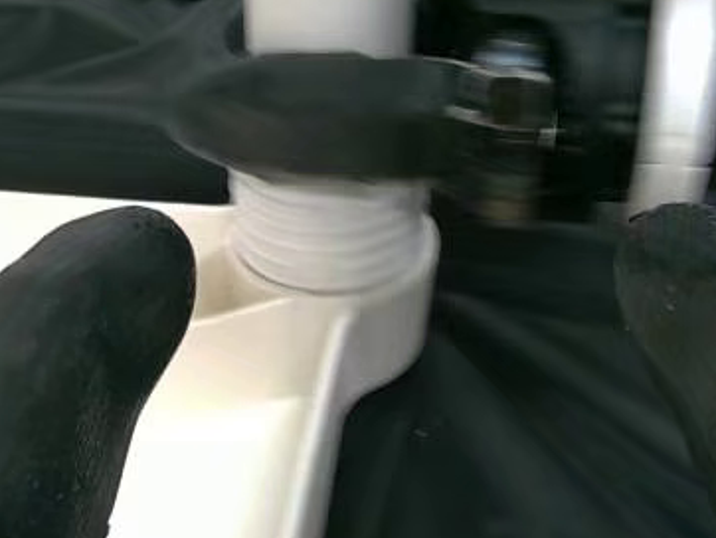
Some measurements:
Given the point at (343, 36) and the point at (600, 99), return the one farther from the camera.
[A] the point at (600, 99)
[B] the point at (343, 36)
[B]

What's the distance to the point at (36, 313) from the camera position?
[A] 4.6 in
[B] 2.7 in
[B]

Need depth of the point at (355, 246) from the camera.
[A] 7.5 in
[B] 14.7 in
[A]

Quick one: depth of the point at (586, 430)?
[A] 5.8 in
[B] 8.7 in
[B]

Going by depth from the camera, is the point at (604, 121) the nearer one relative to the point at (515, 483)?
[A] No
[B] Yes
[B]

